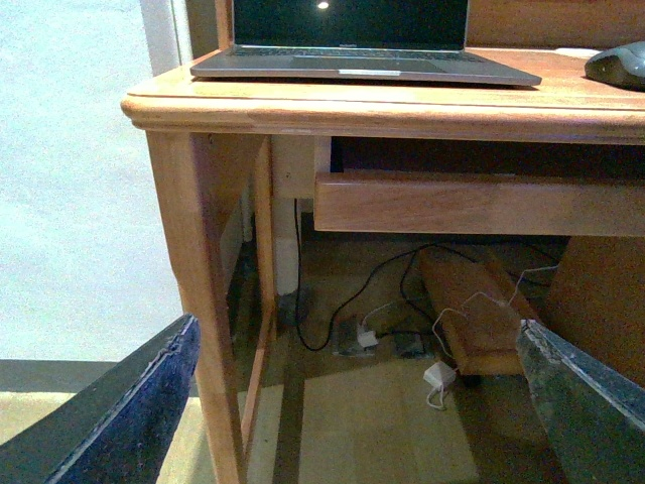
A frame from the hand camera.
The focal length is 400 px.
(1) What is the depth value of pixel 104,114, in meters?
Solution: 0.587 meters
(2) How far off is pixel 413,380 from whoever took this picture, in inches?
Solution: 39.2 inches
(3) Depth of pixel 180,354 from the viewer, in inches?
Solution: 3.5 inches
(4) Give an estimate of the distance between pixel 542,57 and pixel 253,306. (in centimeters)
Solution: 93.1 centimeters
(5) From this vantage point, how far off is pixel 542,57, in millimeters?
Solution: 529 millimeters
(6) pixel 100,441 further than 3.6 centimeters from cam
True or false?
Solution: true
